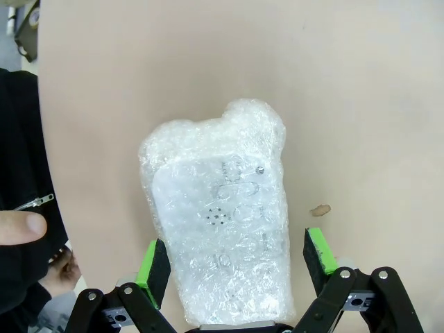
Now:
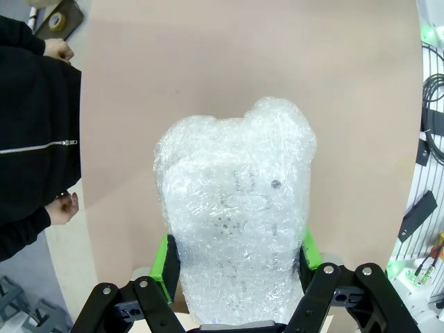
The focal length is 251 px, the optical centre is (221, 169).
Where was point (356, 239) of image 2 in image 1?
out of view
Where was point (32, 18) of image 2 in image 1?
[12, 19]
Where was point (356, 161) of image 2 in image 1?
out of view
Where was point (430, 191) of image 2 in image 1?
out of view
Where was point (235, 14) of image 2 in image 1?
out of view
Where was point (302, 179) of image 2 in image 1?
moved
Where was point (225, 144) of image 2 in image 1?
moved
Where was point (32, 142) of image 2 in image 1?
out of view
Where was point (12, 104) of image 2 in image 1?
out of view
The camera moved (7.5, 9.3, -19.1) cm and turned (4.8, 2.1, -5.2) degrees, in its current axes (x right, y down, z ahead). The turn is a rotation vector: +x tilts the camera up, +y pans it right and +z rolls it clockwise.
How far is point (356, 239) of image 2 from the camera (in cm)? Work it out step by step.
Match in image 1: out of view, so can't triangulate
Depth by eye ~ 39.6 cm
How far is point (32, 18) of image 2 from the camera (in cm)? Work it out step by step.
Match in image 1: (12, 19)
Lens distortion: too large to triangulate
Depth by eye ~ 112.7 cm
